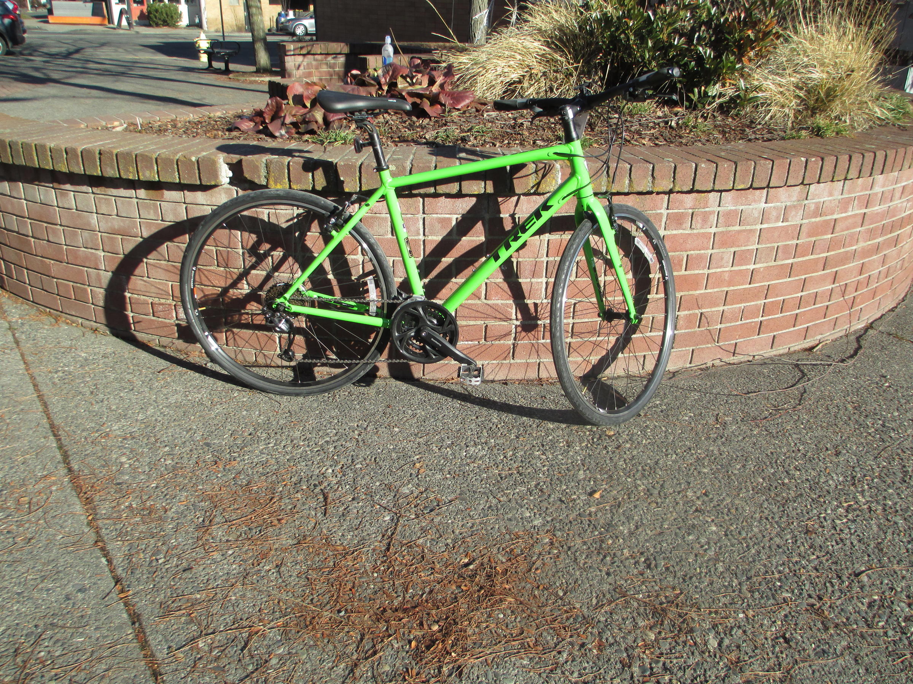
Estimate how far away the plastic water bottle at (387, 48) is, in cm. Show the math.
Edges: (387, 35), (387, 64)
Actual size ≈ 24.8 cm
Apparent size = 64 - 35 = 29 px
Focal length ≈ 700 px
Depth = focal length × actual size / apparent size = 700 × 24.8 / 29 = 598.6 cm
